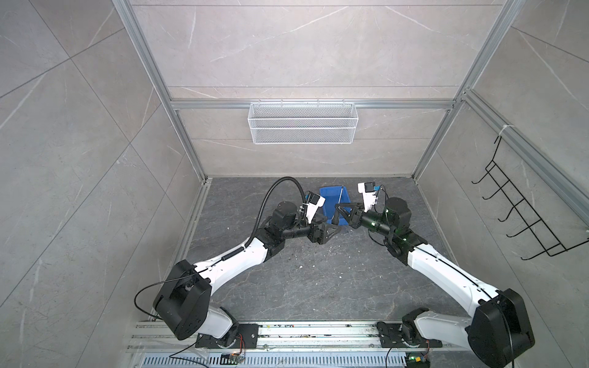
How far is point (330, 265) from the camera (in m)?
0.914
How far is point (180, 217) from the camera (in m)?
1.064
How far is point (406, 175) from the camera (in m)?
1.275
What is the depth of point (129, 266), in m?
0.739
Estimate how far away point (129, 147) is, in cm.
73.6
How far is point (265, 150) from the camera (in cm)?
114.1
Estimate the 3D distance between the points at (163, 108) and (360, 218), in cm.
89.5
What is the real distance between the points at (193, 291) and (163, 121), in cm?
78.3
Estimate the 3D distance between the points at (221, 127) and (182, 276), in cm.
77.7
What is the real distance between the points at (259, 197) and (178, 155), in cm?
42.2
